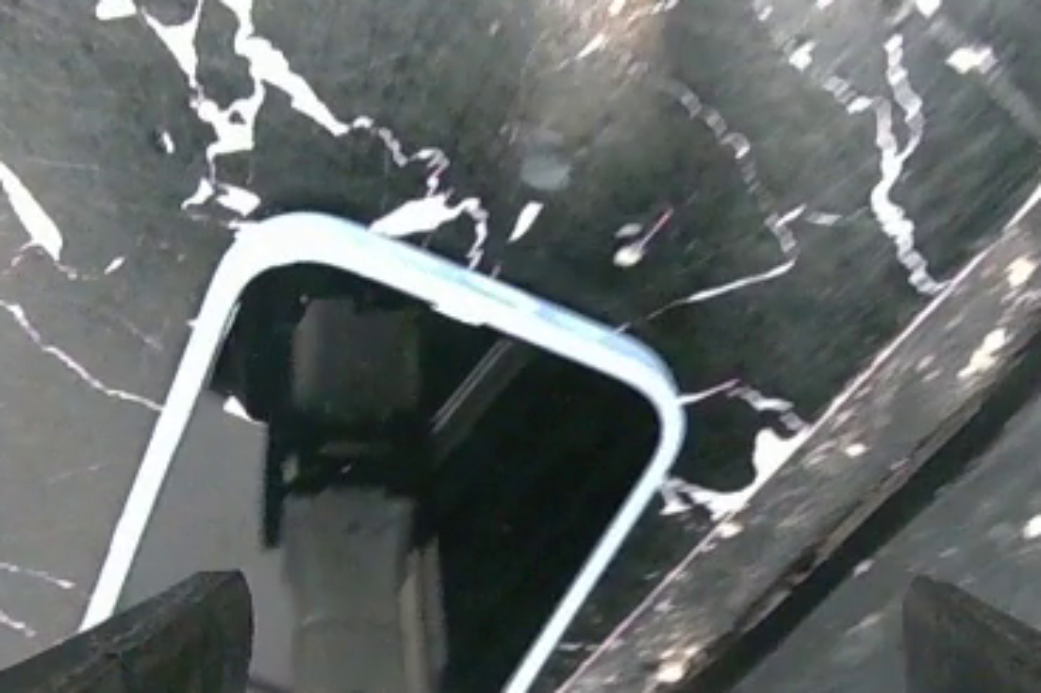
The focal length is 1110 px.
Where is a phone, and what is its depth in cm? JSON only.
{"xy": [422, 451], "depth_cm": 18.6}
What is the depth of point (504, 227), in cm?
16.8
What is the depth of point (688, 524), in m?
0.203
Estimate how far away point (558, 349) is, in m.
0.175
